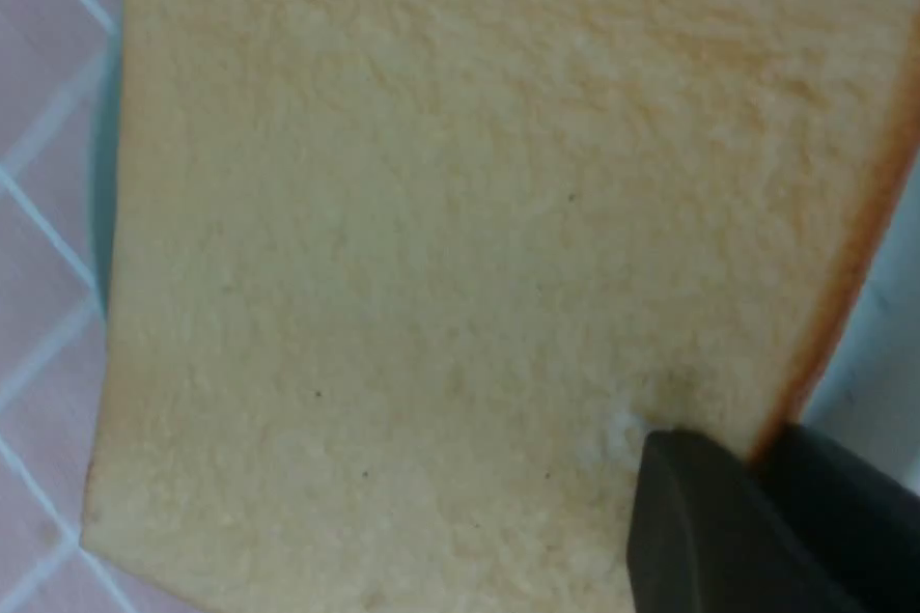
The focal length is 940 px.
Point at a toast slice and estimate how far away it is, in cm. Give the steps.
Pixel: (513, 163)
Endpoints: (114, 253), (839, 334)
Size in the image = sqrt((839 - 114)^2 + (334 - 253)^2) = 730 px
True size ≈ 9.3 cm
Distance = focal length * true size / size in the image = 940 * 9.3 / 730 = 12.0 cm
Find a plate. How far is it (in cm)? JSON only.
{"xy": [887, 398], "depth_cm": 19.5}
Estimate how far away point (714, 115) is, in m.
0.099
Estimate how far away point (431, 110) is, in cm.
11.2
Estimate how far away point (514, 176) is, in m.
0.109
